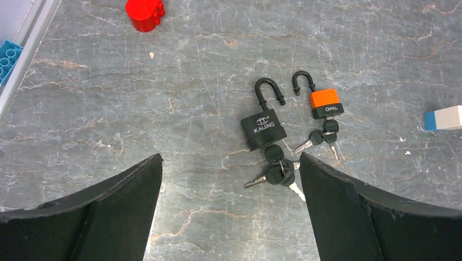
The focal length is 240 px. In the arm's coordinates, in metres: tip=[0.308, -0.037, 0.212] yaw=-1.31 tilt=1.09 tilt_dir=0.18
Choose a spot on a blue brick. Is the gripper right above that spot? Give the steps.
Blue brick: at (12, 50)
Going straight down, the gripper lands at: (211, 172)
Gap right in the picture ≈ -0.298 m
Gap up in the picture ≈ 0.179 m
Picture right, in the arm's axes = (cos(yaw), sin(yaw)) = (cos(-1.31), sin(-1.31)) = (0.258, -0.966)
Picture up, in the arm's axes = (-sin(yaw), cos(yaw)) = (0.966, 0.258)
Move = gap right × picture right + gap up × picture up = -0.298 × (0.258, -0.966) + 0.179 × (0.966, 0.258) = (0.096, 0.334) m
New position = tip + move = (0.308, -0.037) + (0.096, 0.334) = (0.404, 0.297) m
Length of the move = √(0.096² + 0.334²) = 0.348 m
Lined up (within 0.02 m)? 0.348 ≥ 0.02, so no
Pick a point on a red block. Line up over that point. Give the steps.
Red block: at (145, 11)
Going straight down, the gripper lands at: (211, 172)
Gap right in the picture ≈ -0.100 m
Gap up in the picture ≈ 0.222 m
Picture right, in the arm's axes = (cos(yaw), sin(yaw)) = (cos(-1.31), sin(-1.31)) = (0.258, -0.966)
Picture up, in the arm's axes = (-sin(yaw), cos(yaw)) = (0.966, 0.258)
Move = gap right × picture right + gap up × picture up = -0.100 × (0.258, -0.966) + 0.222 × (0.966, 0.258) = (0.189, 0.154) m
New position = tip + move = (0.308, -0.037) + (0.189, 0.154) = (0.497, 0.117) m
Length of the move = √(0.189² + 0.154²) = 0.244 m
Lined up before moving (within 0.02 m)? 0.244 ≥ 0.02, so no
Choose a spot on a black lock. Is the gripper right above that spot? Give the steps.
Black lock: at (263, 130)
Going straight down, the gripper lands at: (211, 172)
Gap right in the picture ≈ 0.071 m
Gap up in the picture ≈ 0.058 m
Picture right, in the arm's axes = (cos(yaw), sin(yaw)) = (cos(-1.31), sin(-1.31)) = (0.258, -0.966)
Picture up, in the arm's axes = (-sin(yaw), cos(yaw)) = (0.966, 0.258)
Move = gap right × picture right + gap up × picture up = 0.071 × (0.258, -0.966) + 0.058 × (0.966, 0.258) = (0.074, -0.054) m
New position = tip + move = (0.308, -0.037) + (0.074, -0.054) = (0.382, -0.091) m
Length of the move = √(0.074² + (-0.054)²) = 0.092 m
Lined up (within 0.02 m)? 0.092 ≥ 0.02, so no
